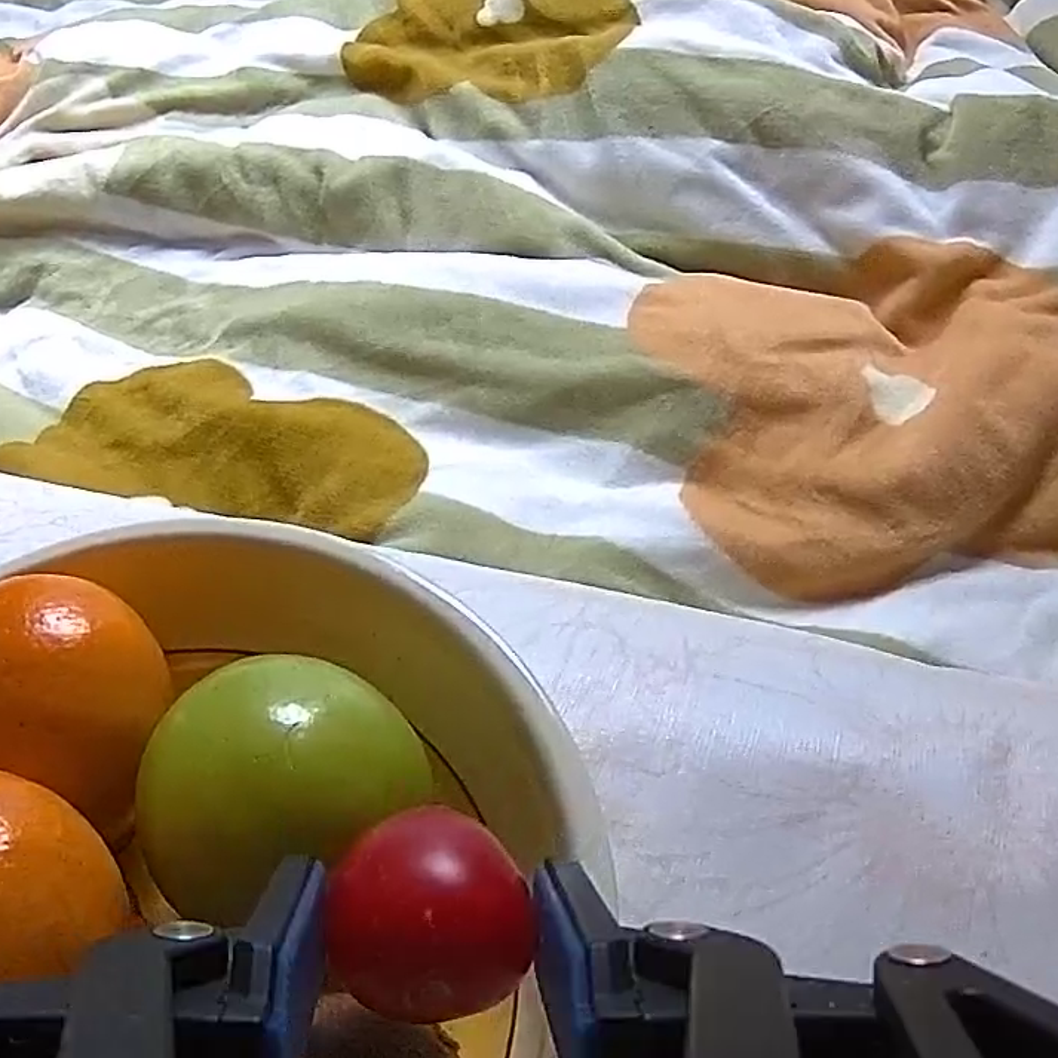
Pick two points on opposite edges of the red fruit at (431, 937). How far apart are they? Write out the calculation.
Physical span ≈ 2.7 cm
Opposite edges: (400, 813), (452, 1019)
Span in pixels = sqrt((452 - 400)^2 + (1019 - 813)^2) = 212 px
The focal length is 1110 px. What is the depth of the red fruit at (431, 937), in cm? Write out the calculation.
Distance = focal length * physical span / span in pixels = 1110 * 2.7 / 212 = 14.1 cm
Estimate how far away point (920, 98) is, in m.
0.604
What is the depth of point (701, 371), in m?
0.523
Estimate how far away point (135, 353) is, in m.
0.680
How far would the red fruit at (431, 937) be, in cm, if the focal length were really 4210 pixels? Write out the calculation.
Distance = focal length * physical span / span in pixels = 4210 * 2.7 / 212 = 53.6 cm
